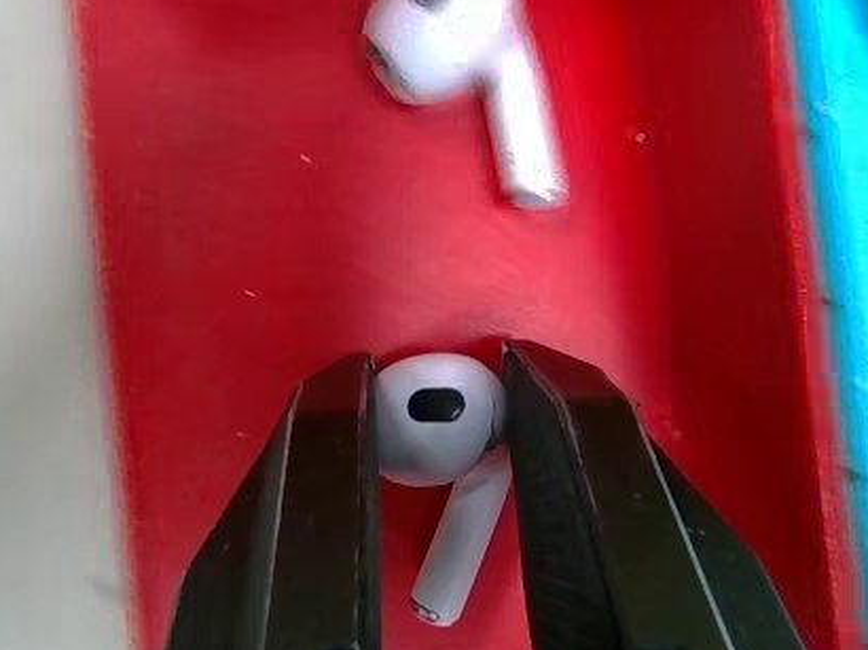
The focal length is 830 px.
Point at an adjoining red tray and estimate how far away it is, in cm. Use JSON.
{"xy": [295, 219], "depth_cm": 10.8}
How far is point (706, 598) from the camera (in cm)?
6.1
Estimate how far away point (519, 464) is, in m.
0.091
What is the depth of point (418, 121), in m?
0.109
